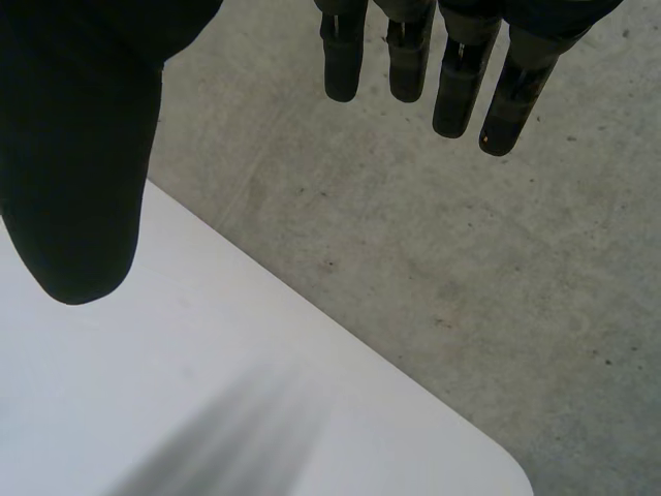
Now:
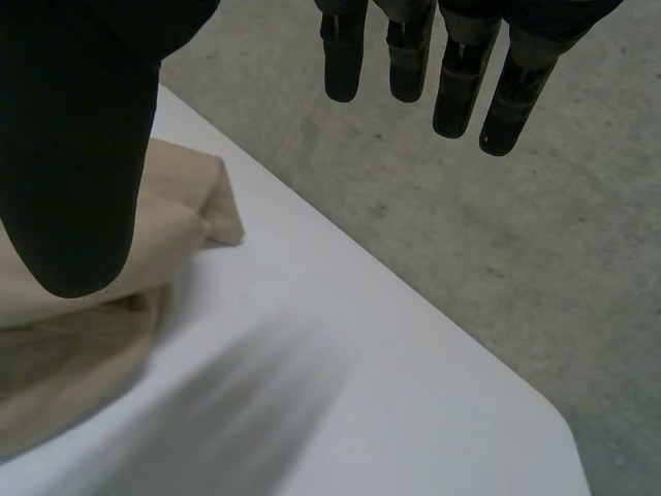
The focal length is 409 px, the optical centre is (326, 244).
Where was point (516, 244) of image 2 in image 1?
[461, 294]
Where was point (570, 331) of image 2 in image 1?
[518, 377]
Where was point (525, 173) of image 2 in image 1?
[463, 226]
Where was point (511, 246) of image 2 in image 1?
[456, 296]
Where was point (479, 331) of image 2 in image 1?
[432, 382]
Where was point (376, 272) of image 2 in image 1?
[327, 329]
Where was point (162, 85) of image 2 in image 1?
hidden
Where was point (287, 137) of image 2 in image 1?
[233, 197]
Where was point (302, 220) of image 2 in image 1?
[249, 280]
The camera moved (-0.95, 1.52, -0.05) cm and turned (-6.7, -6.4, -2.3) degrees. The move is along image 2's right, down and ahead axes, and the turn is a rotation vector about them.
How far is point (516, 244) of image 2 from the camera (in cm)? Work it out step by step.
Match in image 1: (461, 294)
Lens distortion: small
With the camera's turn undone = (461, 294) rotated by (6.7, 6.4, 2.3) degrees = (511, 254)
Parallax in y = 254 − 244 = 10 px
Pixels from centre = 254 − 244 = 10 px
Depth = (focal length × move down − pixels from centre × move ahead) ÷ parallax = (409 × 1.52 − 10 × (-0.05)) ÷ 10 = (621.68 − (-0.5)) ÷ 10 = 622.18 ÷ 10 = 62.2 cm
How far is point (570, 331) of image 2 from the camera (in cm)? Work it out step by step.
Match in image 1: (518, 377)
Lens distortion: small
With the camera's turn undone = (518, 377) rotated by (6.7, 6.4, 2.3) degrees = (565, 341)
Parallax in y = 341 − 331 = 10 px
Pixels from centre = 341 − 244 = 97 px
Depth = (focal length × move down − pixels from centre × move ahead) ÷ parallax = (409 × 1.52 − 97 × (-0.05)) ÷ 10 = (621.68 − (-4.85)) ÷ 10 = 626.53 ÷ 10 = 62.7 cm
